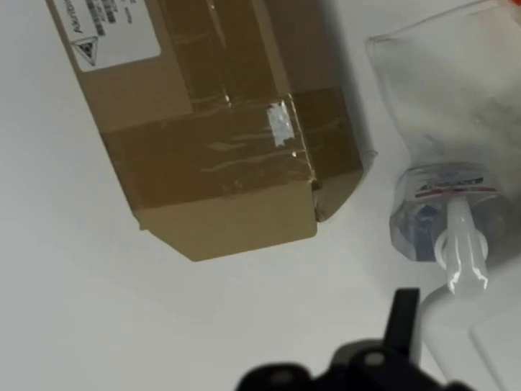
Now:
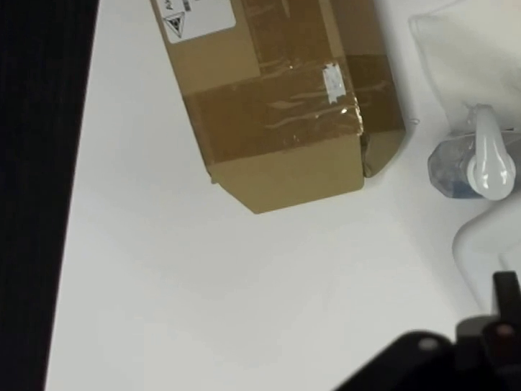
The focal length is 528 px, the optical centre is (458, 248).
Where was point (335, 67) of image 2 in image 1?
[281, 106]
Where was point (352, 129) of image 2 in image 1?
[302, 175]
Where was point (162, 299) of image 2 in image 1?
[90, 343]
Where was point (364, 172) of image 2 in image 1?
[317, 218]
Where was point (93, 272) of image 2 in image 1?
[5, 316]
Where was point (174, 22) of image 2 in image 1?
[85, 48]
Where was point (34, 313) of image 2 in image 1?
out of view
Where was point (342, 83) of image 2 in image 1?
[290, 124]
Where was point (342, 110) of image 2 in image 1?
[291, 154]
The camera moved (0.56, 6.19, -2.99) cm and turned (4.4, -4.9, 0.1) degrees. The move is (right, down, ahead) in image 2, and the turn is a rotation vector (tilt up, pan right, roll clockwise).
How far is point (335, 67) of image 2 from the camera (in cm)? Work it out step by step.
In image 1: (281, 106)
Lens distortion: small
Without the rotation = (281, 106) rotated by (-4.4, 4.9, -0.1) degrees = (332, 152)
Parallax in y = 152 - 67 = 85 px
Pixels from centre = 152 - 248 = -96 px
Depth = (focal length * move down - pixels from centre * move ahead) / parallax = (528 * 6.19 - (-96) * (-2.99)) / 85 = (3268.32 - 287.04) / 85 = 2981.28 / 85 = 35.1 cm
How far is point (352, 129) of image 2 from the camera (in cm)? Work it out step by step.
In image 1: (302, 175)
Lens distortion: small
Without the rotation = (302, 175) rotated by (-4.4, 4.9, -0.1) degrees = (351, 217)
Parallax in y = 217 - 129 = 88 px
Pixels from centre = 217 - 248 = -31 px
Depth = (focal length * move down - pixels from centre * move ahead) / parallax = (528 * 6.19 - (-31) * (-2.99)) / 88 = (3268.32 - 92.69) / 88 = 3175.63 / 88 = 36.1 cm
